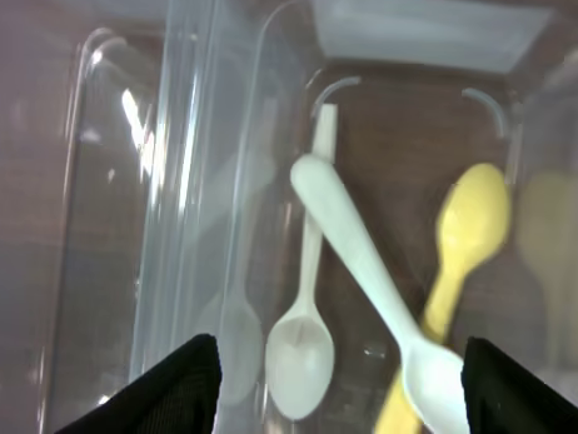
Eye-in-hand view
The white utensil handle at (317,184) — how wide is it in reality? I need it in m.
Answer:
0.017 m.
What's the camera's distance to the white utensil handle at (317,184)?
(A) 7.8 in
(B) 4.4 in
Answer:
A
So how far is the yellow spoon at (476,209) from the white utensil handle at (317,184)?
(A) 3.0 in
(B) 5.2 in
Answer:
A
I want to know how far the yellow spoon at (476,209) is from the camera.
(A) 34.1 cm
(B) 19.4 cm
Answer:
B
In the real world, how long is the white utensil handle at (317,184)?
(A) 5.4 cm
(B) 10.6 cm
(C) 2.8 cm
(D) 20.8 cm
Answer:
B
